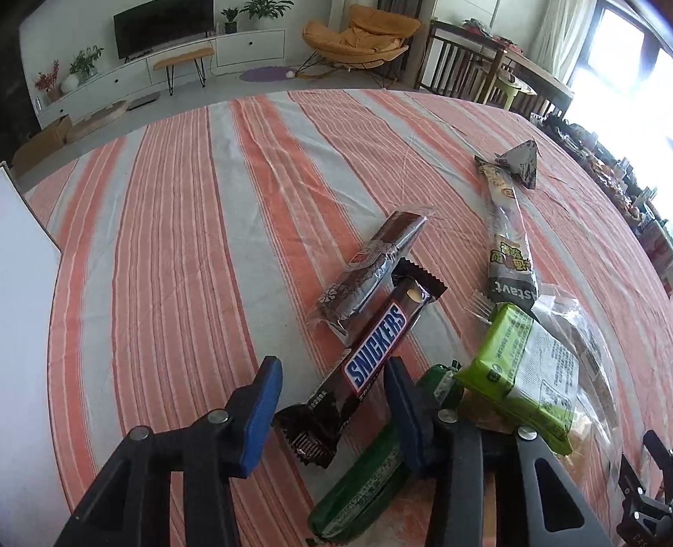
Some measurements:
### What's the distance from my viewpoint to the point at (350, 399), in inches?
~4.0 inches.

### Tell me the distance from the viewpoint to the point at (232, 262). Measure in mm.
~149 millimetres.

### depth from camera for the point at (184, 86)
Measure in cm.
~163.2 centimetres.

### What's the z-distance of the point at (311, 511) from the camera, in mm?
~80 millimetres.

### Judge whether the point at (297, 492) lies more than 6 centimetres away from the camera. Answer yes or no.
Yes.

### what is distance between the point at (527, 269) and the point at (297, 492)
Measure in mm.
~191 millimetres.

